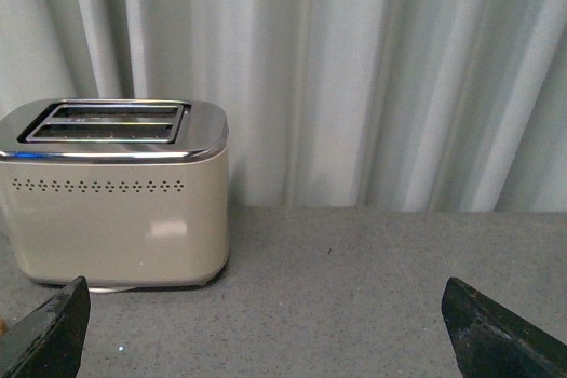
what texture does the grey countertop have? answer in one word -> speckled
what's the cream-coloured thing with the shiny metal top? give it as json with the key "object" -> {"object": "toaster"}
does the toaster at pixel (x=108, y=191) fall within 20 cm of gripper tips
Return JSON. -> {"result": false}
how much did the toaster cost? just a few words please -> can't tell from the photo
